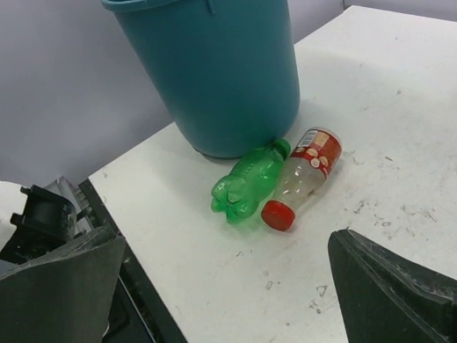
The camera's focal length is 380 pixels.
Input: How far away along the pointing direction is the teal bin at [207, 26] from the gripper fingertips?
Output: About 33.1 centimetres
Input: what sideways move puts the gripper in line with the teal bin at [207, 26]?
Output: 2.3 centimetres left
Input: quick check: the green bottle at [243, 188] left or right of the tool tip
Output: Right
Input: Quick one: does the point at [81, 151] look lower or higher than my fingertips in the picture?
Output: Higher
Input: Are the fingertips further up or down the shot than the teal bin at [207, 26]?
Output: Down
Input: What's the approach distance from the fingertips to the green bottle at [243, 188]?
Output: About 22.3 centimetres
